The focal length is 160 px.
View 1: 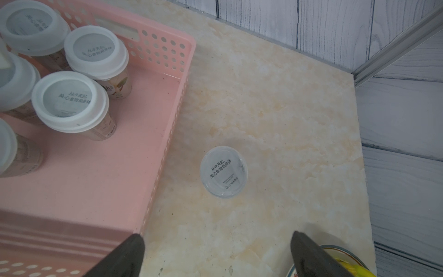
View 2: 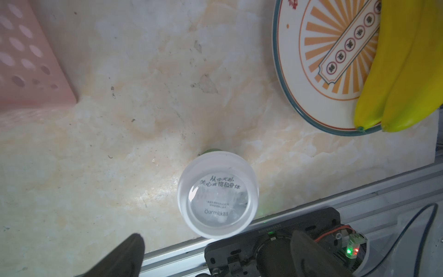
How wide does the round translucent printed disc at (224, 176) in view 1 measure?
That'd be about 2.7in.
